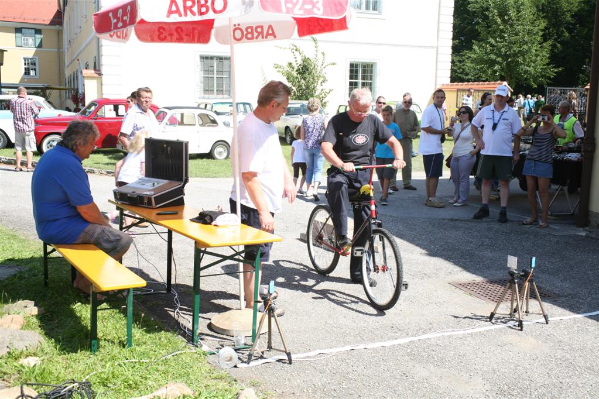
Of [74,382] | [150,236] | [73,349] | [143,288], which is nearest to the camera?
[74,382]

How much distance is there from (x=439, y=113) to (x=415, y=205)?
1.73 m

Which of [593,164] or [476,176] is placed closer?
[593,164]

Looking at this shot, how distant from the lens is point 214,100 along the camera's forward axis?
2561cm

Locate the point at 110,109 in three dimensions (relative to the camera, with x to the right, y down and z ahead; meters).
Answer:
(-5.76, -2.76, 19.16)

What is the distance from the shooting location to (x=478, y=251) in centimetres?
816

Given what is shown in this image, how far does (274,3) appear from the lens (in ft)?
15.8

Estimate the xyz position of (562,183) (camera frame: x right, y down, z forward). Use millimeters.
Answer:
(4196, -248, 10006)

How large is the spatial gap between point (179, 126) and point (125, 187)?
1183cm

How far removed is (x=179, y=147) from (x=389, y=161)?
21.3ft

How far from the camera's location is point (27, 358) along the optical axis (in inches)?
169

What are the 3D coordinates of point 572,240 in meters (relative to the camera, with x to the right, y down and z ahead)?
(3.80, 0.57, 8.72)

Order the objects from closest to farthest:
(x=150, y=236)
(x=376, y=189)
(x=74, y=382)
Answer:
(x=74, y=382)
(x=150, y=236)
(x=376, y=189)

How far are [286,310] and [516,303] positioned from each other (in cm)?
202

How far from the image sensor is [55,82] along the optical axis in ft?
190

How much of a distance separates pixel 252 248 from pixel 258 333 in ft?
2.29

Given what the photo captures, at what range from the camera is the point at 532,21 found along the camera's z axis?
4492 cm

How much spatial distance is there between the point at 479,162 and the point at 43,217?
720cm

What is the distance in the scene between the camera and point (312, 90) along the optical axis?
26.6 meters

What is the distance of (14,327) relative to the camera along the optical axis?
483cm

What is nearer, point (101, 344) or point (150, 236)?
point (101, 344)

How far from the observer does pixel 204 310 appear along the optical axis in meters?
5.67

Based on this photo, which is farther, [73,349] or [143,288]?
[143,288]
